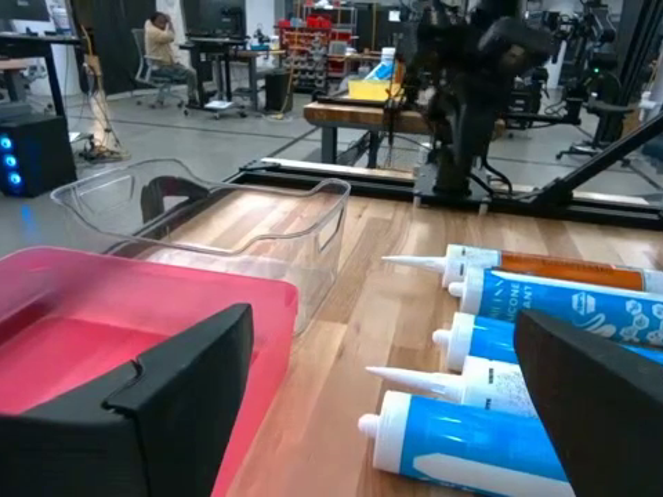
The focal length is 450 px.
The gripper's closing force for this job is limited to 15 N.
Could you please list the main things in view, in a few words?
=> Sealant tubes, clear bin, pink bin, wooden table, robot arm, gripper fingers, desks, seated person
Roughly how far is the tubes near x=496, y=340 from the surface at x=532, y=50 in the actual scene? A rough figure will do. Tell me briefly.
=> It comes to 25 centimetres.
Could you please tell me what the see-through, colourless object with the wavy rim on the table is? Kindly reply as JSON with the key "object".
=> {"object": "clear plastic bin"}
From the viewpoint of this shot, is the tubes near x=496, y=340 under 77 centimetres away? Answer yes or no.
=> Yes.
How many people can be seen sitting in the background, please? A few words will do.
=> One person
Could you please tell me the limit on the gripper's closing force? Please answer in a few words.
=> 15 N
Judging from the image, how far is the surface at x=116, y=224 from the surface at x=479, y=267? A rough figure will do. Tell me briefly.
=> Looks like 46 centimetres.
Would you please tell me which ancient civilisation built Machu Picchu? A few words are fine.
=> The Inca
